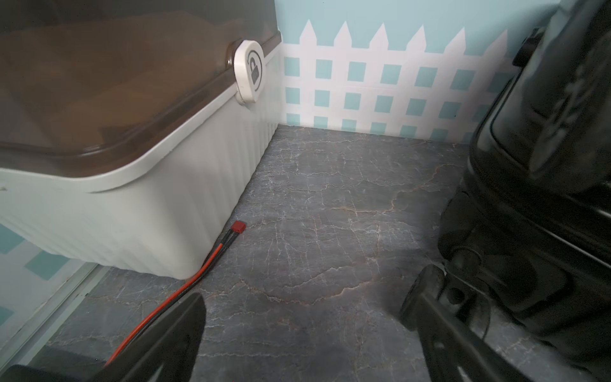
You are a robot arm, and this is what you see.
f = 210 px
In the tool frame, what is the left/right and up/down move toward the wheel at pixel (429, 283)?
9.6 cm right / 5.0 cm down
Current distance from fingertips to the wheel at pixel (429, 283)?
12.1 cm
